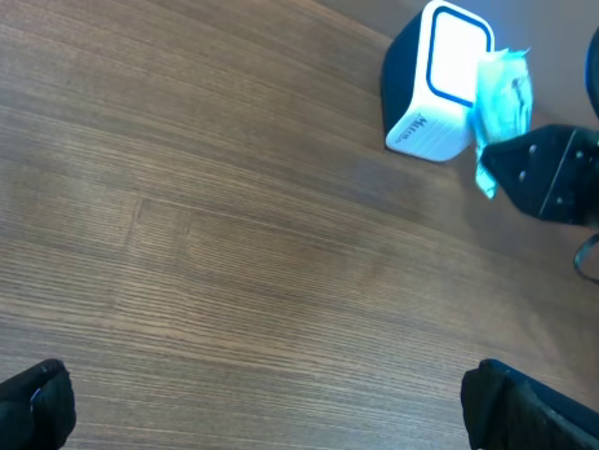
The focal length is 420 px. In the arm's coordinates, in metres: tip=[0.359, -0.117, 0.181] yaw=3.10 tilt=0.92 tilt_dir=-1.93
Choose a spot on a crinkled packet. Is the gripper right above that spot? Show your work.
Crinkled packet: at (501, 111)
Going straight down, the gripper lands at: (153, 398)
Offset right in the image ~ 0.250 m
Offset up in the image ~ 0.231 m
Image right, in the arm's axes = (cos(yaw), sin(yaw)) = (cos(3.10), sin(3.10)) = (-0.999, 0.042)
Image up, in the arm's axes = (-sin(yaw), cos(yaw)) = (-0.042, -0.999)
Move = offset right * image right + offset up * image up = 0.250 * (-0.999, 0.042) + 0.231 * (-0.042, -0.999) = (-0.259, -0.220) m
Goal = tip + move = (0.359, -0.117) + (-0.259, -0.220) = (0.100, -0.337) m
Length of the move = sqrt((-0.259)**2 + (-0.220)**2) = 0.340 m
Lined up (within 0.02 m)? 0.340 >= 0.02, so no
